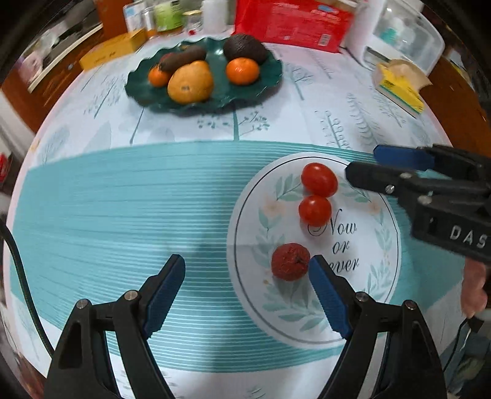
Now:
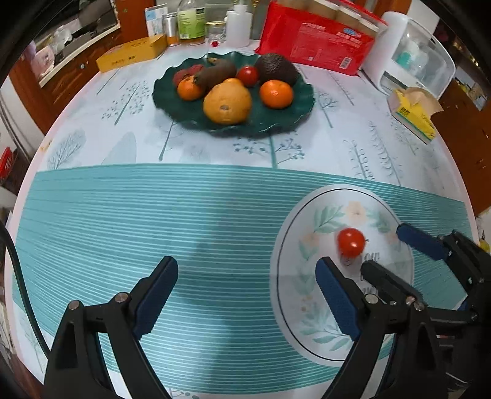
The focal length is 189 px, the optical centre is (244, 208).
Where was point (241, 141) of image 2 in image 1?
[205, 118]
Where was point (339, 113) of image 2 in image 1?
[313, 86]
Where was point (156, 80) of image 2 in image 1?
[131, 72]
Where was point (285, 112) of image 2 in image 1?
[251, 87]
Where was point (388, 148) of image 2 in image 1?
[369, 119]
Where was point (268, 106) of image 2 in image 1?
[233, 83]
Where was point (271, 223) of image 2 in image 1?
[229, 192]
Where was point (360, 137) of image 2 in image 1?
[335, 107]
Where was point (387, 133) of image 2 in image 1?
[368, 105]
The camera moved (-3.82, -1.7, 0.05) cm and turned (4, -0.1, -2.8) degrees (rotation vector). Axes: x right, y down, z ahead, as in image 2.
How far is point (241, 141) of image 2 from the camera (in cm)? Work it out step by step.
In image 1: (205, 118)
Lens distortion: too large to triangulate
Depth ≈ 21.2 cm
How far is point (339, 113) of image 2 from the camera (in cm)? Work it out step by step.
In image 1: (313, 86)
Lens distortion: too large to triangulate
Depth ≈ 26.4 cm
